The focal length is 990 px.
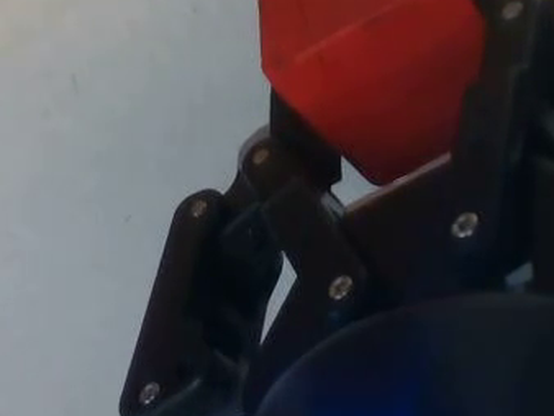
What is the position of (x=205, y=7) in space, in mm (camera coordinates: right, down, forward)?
(-33, -93, 457)

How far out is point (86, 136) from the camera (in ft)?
1.727

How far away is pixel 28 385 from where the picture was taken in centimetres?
72.3

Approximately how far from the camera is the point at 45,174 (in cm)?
55.1

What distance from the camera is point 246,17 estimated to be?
0.460 meters

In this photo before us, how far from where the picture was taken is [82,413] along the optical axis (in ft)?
2.457

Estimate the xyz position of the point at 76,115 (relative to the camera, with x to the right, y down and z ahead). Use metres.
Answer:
(-0.104, -0.048, 0.515)

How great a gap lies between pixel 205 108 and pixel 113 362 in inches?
10.09

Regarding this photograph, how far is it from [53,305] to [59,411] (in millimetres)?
136

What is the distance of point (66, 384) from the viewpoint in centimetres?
72.0

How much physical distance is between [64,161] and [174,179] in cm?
6.0

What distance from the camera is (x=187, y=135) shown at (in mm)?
521

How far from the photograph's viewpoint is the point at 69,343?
2.227 feet

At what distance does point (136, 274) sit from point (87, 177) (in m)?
0.088

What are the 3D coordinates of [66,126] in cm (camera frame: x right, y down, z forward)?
(-11.1, -4.3, 52.2)

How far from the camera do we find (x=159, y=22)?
46.5cm
